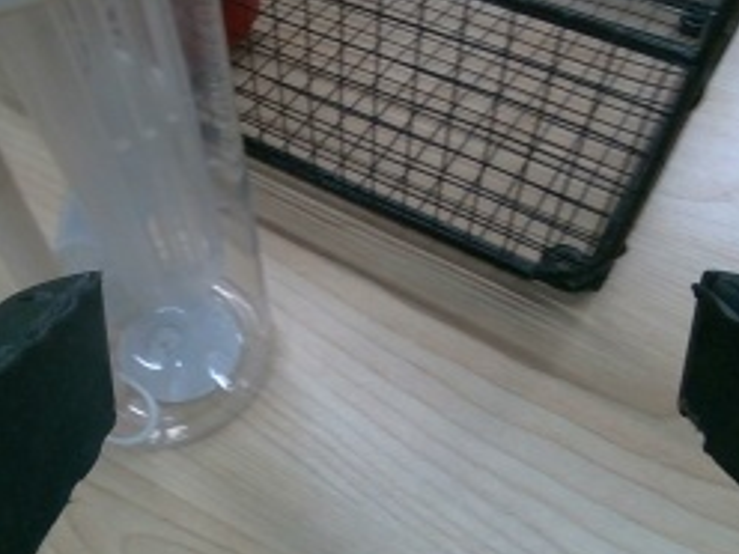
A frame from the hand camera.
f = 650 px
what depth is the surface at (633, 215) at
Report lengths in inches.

8 in

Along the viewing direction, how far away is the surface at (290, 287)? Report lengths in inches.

9 in

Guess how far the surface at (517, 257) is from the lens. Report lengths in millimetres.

230 mm

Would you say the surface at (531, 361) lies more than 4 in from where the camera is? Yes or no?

yes

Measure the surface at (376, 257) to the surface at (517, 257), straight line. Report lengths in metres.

0.05 m

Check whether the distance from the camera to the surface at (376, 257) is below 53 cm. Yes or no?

yes

